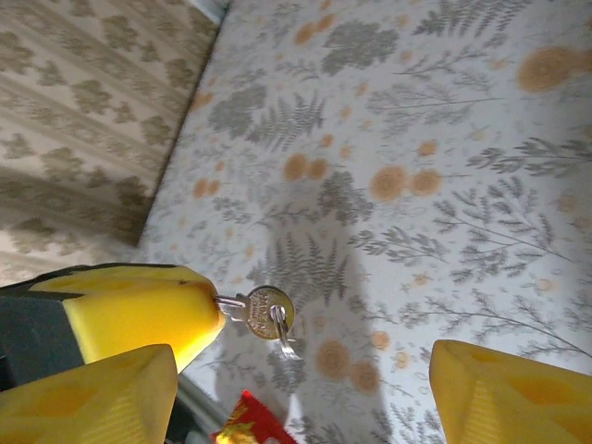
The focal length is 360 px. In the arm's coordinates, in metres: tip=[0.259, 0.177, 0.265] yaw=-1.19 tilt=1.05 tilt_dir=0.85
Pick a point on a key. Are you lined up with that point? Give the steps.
Key: pixel (269, 306)
Going straight down, the gripper lands at: (508, 378)
Error right in the picture ≈ -0.014 m
Error up in the picture ≈ 0.016 m
Picture right, in the arm's axes = (cos(yaw), sin(yaw)) = (cos(-1.19), sin(-1.19)) = (0.372, -0.928)
Picture up, in the arm's axes = (-sin(yaw), cos(yaw)) = (0.928, 0.372)
Move = error right × picture right + error up × picture up = -0.014 × (0.372, -0.928) + 0.016 × (0.928, 0.372) = (0.010, 0.019) m
Goal = tip + move = (0.259, 0.177) + (0.010, 0.019) = (0.269, 0.196) m
Distance to move = √(0.010² + 0.019²) = 0.021 m
Lined up (within 0.02 m)? 0.021 ≥ 0.02, so no
